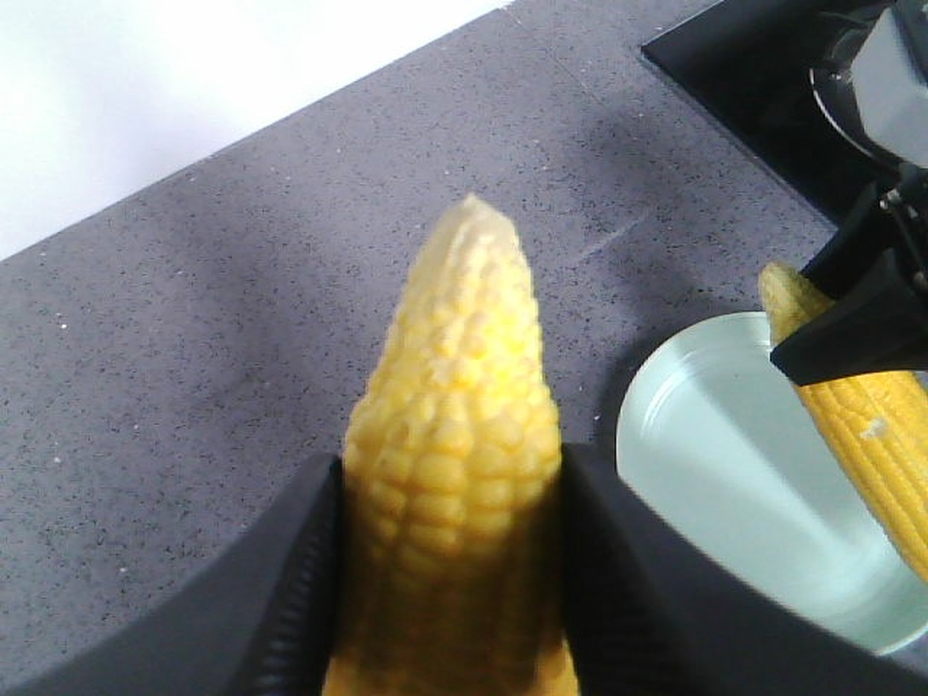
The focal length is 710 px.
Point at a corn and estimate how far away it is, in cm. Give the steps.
Position in the image: (450, 609)
Edges: (345, 445), (558, 445)
Apparent size = 558 - 345 = 213 px
Physical size ~ 3.2 cm
Distance from the camera = focal length * physical size / apparent size = 710 * 3.2 / 213 = 10.7 cm
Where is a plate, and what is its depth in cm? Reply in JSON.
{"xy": [719, 448], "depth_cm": 41.9}
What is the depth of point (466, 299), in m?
0.102
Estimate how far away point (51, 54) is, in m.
0.402
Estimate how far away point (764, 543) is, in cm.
39.6
